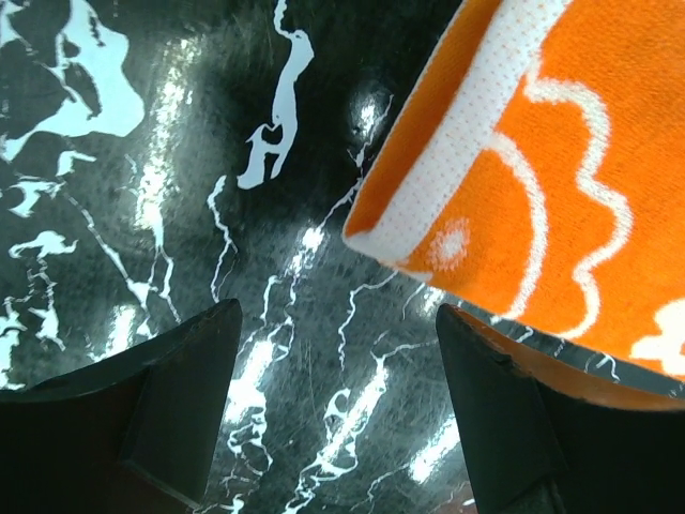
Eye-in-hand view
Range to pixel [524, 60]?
approximately 11.7 cm
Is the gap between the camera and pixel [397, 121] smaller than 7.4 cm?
no
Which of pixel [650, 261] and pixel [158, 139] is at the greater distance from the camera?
pixel [650, 261]
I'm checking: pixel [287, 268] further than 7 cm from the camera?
yes
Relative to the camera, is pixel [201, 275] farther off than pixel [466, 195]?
yes
